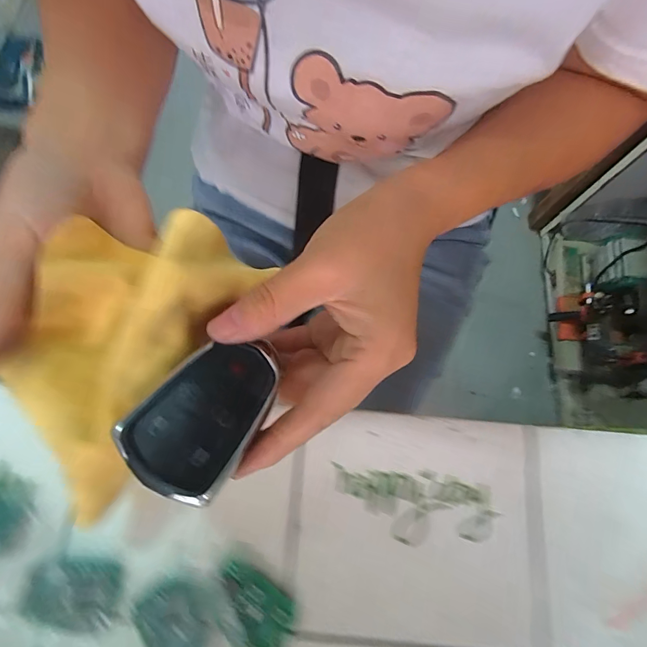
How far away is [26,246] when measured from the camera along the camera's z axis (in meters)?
0.135

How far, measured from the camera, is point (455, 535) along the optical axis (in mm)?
181

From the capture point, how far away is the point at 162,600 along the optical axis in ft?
0.551

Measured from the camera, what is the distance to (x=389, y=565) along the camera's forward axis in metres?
0.178

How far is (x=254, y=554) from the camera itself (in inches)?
6.99

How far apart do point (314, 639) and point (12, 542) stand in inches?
6.03

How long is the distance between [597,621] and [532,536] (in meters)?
0.040

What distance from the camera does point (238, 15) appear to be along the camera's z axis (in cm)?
17.3

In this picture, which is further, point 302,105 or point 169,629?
point 302,105

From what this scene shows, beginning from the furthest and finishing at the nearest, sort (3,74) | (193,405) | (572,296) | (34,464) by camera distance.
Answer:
(3,74) > (572,296) > (34,464) > (193,405)

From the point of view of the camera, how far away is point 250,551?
178mm

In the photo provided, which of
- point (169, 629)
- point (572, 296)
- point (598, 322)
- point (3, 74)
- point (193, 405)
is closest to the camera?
point (193, 405)

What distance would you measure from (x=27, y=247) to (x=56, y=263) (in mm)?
10

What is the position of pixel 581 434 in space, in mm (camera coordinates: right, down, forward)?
(137, 59, 194)

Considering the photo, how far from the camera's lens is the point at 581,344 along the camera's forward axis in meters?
0.855

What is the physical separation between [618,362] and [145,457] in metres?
0.944

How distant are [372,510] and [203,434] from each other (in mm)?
102

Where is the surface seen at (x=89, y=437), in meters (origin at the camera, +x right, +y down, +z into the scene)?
(-0.084, 0.041, 0.129)

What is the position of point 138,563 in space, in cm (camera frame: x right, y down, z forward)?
(-9.0, 11.6, 17.3)

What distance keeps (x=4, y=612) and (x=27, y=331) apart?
0.458 ft

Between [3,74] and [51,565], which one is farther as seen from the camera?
[3,74]

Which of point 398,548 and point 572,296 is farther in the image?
point 572,296

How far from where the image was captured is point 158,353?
14.3cm
